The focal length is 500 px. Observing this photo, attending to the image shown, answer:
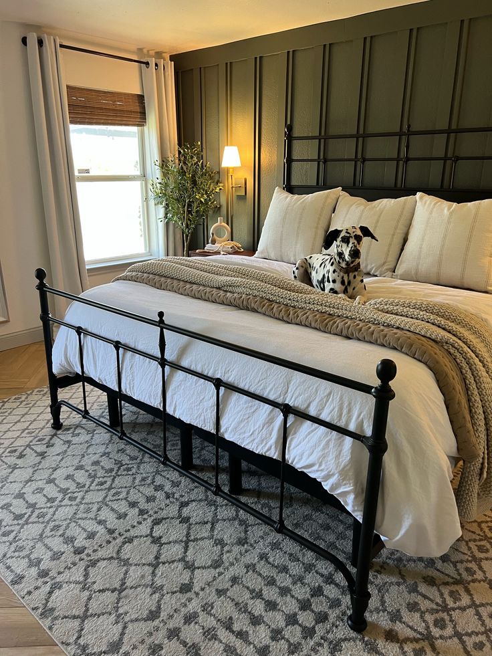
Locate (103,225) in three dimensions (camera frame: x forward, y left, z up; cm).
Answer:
(466, 133, 96)

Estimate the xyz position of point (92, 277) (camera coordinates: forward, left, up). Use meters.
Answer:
(4.55, 1.40, 0.46)

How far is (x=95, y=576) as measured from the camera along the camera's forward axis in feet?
5.79

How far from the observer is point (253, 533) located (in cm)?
198

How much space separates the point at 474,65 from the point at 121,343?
8.87ft

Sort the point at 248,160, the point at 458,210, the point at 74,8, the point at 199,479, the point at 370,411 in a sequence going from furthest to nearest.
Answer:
the point at 248,160, the point at 74,8, the point at 458,210, the point at 199,479, the point at 370,411

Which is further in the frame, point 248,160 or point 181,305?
point 248,160

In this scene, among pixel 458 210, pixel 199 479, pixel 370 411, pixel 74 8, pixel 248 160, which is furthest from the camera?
pixel 248 160

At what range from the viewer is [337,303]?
2.05 metres

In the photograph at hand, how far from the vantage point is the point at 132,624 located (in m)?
1.58

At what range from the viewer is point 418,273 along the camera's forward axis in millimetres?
2842

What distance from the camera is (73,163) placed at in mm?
4039

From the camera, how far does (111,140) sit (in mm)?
4531

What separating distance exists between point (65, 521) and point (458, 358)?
1.66 metres

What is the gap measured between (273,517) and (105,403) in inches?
57.5

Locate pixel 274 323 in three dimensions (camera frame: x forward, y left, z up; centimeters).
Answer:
(204, -12, 2)

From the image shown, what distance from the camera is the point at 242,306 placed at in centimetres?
221

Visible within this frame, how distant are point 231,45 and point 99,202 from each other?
5.87 feet

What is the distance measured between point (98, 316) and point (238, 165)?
2389 mm

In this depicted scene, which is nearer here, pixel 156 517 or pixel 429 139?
pixel 156 517

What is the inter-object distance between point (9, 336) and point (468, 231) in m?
3.41

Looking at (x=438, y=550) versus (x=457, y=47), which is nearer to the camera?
(x=438, y=550)

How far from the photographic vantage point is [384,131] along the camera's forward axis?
351 centimetres
